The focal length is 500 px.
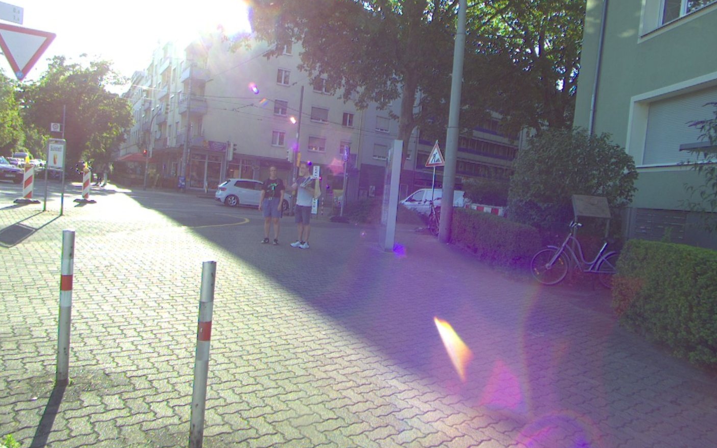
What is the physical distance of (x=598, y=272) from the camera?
29.0 ft

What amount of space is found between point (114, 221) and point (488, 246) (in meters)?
9.01

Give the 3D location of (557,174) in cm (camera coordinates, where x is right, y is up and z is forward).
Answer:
(360, 87, 924)

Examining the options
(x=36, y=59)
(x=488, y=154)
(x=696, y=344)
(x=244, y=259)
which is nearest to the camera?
(x=696, y=344)

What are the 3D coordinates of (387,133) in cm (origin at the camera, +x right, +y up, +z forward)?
(302, 911, 5265)

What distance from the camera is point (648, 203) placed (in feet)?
36.1

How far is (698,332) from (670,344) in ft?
1.51

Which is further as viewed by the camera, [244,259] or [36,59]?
[244,259]

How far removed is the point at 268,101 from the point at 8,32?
39.5 metres

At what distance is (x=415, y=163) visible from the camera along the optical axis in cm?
5552

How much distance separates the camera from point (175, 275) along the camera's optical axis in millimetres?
6848

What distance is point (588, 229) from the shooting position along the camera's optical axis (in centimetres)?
949

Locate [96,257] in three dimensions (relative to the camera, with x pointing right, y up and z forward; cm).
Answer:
(-396, -49, 752)

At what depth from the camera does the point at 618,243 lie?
8.68m

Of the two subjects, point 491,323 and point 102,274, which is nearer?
point 491,323

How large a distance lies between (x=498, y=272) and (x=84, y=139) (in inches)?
1641

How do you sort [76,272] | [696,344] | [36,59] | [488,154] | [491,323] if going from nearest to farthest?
[696,344]
[491,323]
[76,272]
[36,59]
[488,154]

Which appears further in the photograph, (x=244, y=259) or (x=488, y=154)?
(x=488, y=154)

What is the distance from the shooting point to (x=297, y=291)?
21.7 ft

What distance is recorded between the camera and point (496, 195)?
14.3 m

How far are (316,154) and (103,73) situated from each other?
767 inches

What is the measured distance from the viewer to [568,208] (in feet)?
32.1

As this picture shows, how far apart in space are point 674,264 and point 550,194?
4404 millimetres
